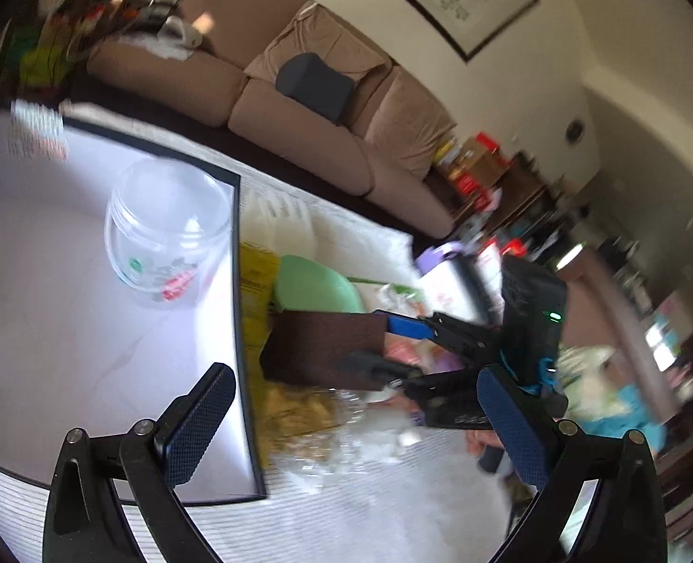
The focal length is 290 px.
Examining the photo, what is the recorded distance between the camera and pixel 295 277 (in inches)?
14.48

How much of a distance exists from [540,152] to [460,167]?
45.33 inches

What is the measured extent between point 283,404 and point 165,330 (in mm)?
134

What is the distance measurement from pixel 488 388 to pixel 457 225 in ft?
5.387

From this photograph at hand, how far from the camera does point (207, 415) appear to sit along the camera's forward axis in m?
0.083

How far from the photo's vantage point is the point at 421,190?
147.4cm

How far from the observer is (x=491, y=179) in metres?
2.094

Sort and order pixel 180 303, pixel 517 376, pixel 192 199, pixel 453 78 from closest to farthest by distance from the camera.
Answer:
pixel 517 376 → pixel 192 199 → pixel 180 303 → pixel 453 78

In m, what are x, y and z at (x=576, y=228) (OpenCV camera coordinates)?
(2.638, -0.619, 2.515)

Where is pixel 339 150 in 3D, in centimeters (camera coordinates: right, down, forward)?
(-3.0, -51.4, 106.1)

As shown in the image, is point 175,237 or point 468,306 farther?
point 468,306

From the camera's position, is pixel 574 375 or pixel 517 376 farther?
pixel 574 375

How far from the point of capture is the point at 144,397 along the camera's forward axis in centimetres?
18.7

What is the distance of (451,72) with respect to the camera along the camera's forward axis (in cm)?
149.7

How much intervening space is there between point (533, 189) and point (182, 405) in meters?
2.750

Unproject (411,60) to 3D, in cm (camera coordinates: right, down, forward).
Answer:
(39.7, -138.4, 139.5)

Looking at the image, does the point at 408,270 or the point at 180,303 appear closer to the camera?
the point at 180,303

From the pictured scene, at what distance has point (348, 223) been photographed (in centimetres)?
62.3

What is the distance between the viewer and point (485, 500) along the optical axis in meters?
0.346

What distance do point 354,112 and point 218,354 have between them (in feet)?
5.062

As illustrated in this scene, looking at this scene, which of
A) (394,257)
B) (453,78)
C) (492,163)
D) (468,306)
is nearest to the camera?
(468,306)

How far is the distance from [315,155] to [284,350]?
916 mm

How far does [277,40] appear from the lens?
945 millimetres
